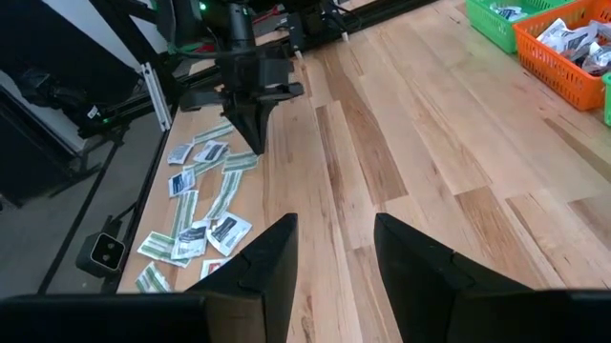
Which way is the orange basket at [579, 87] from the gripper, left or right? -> right
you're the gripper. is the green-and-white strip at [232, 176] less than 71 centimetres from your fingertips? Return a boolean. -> True
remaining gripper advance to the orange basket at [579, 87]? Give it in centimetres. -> 25.0
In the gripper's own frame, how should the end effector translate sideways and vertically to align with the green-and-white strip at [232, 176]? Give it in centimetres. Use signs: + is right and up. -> (-13.4, -12.2)
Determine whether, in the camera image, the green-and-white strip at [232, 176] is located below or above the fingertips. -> Above
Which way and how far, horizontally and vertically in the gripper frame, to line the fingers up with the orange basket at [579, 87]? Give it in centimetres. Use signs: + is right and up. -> (28.3, 2.4)
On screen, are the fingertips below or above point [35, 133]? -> Below
